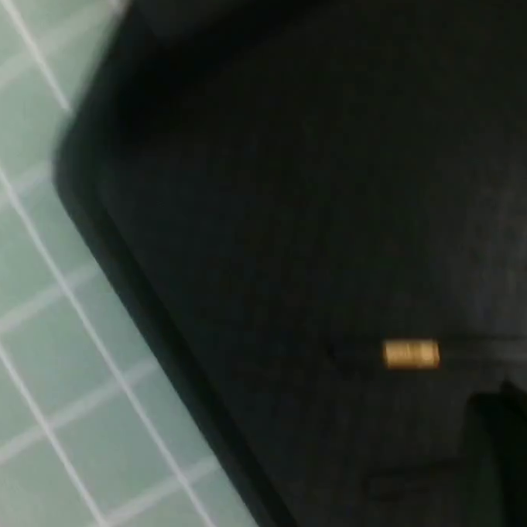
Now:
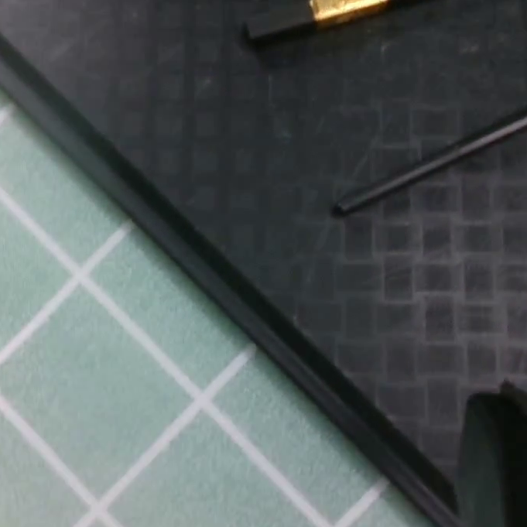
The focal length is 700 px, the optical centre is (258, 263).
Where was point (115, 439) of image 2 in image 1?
out of view
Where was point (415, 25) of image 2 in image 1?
[459, 369]
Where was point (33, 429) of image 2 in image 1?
out of view
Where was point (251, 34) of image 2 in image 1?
[336, 353]
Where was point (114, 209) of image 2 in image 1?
[215, 445]
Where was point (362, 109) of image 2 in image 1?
[405, 422]
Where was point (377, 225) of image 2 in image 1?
[395, 508]
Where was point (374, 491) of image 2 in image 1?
out of view
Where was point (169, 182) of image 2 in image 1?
[256, 439]
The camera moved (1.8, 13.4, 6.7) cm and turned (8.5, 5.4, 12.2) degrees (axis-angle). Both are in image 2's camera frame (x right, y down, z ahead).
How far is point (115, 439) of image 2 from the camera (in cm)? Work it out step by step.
In image 1: out of view, so can't triangulate
Depth ≈ 19.2 cm
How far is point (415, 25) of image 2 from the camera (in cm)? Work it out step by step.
In image 1: (459, 369)
Lens distortion: small
With the camera's turn undone = (459, 369) rotated by (-8.5, -5.4, -12.2) degrees = (423, 435)
Disparity in y = 435 − 25 = 410 px
Pixels from centre = 435 − 263 = 172 px
Depth = (focal length × move down − pixels from centre × move ahead) ÷ disparity = (700 × 13.4 − 172 × 6.7) ÷ 410 = (9380 − 1152.4) ÷ 410 = 8227.6 ÷ 410 = 20.1 cm
